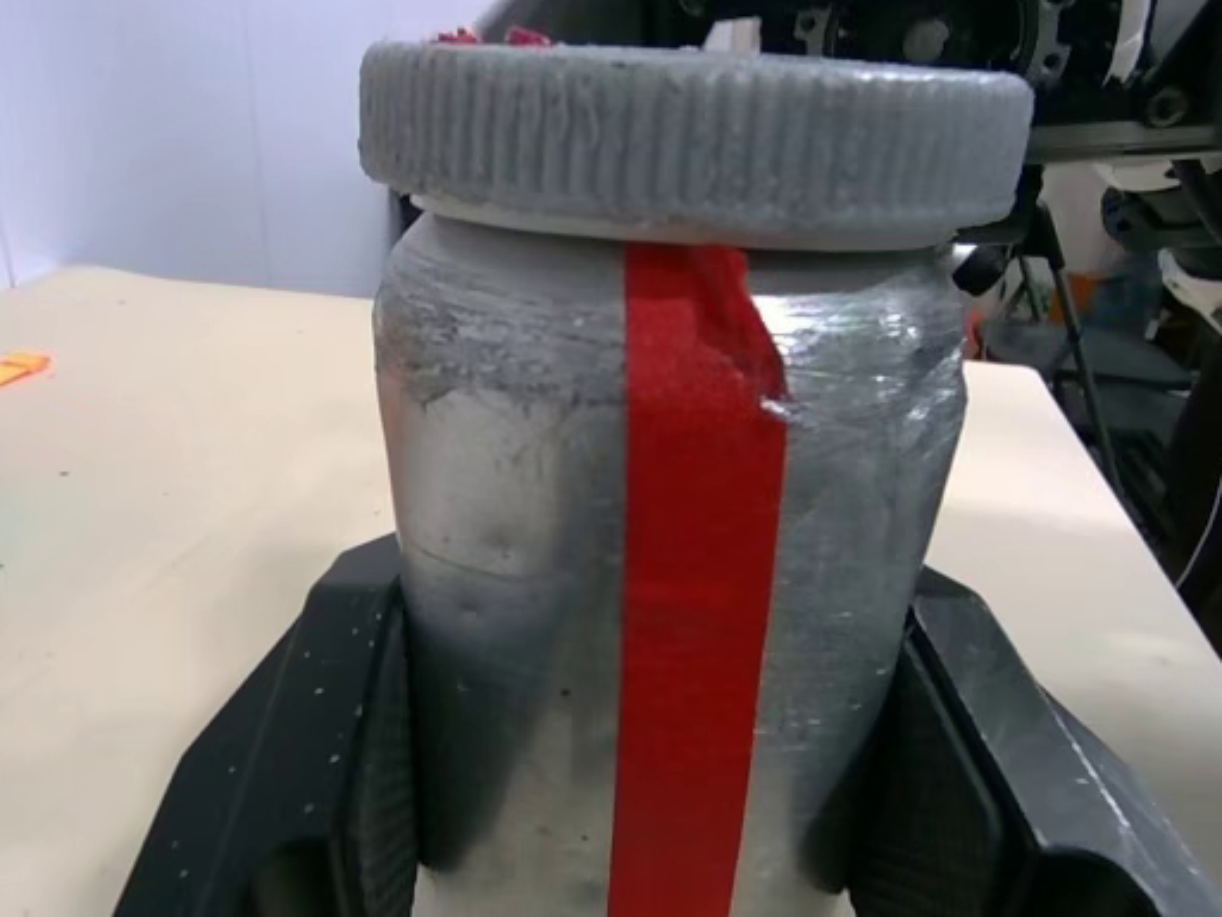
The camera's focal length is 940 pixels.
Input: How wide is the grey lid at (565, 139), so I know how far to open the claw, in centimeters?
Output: The true width of the grey lid at (565, 139) is 1.1 cm.
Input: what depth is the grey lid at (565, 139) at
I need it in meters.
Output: The range from the camera to the grey lid at (565, 139) is 0.058 m.
